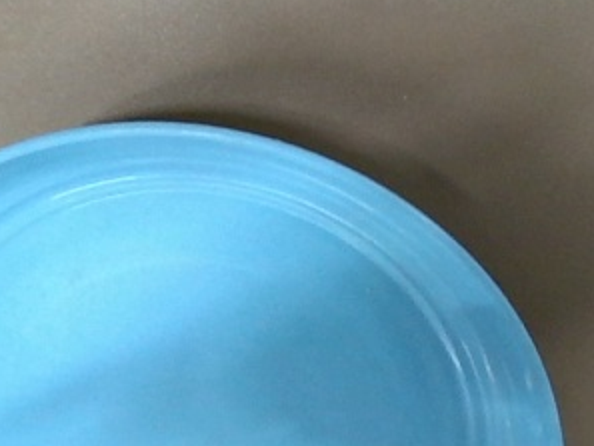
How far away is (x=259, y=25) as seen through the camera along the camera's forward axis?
0.186m

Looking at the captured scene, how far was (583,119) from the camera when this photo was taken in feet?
0.620

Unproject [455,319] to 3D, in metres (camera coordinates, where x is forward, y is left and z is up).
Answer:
(0.187, -0.039, -0.023)

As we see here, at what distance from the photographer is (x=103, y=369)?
0.208 m

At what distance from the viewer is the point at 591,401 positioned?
210mm

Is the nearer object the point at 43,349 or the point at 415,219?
the point at 415,219

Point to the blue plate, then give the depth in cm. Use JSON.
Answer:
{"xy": [13, 357], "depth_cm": 20.7}

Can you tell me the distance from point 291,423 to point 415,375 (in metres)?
0.037

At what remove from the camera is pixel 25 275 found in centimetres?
19.9

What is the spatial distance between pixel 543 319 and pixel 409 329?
0.126 ft

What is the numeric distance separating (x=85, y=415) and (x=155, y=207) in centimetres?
6.6

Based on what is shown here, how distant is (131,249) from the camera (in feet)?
0.640

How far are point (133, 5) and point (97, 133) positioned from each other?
1.48 inches

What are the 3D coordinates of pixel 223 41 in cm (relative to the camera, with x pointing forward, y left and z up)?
(18.8, 1.8, 4.3)

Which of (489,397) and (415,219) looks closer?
(415,219)

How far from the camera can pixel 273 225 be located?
0.187 metres

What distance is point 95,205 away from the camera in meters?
0.191
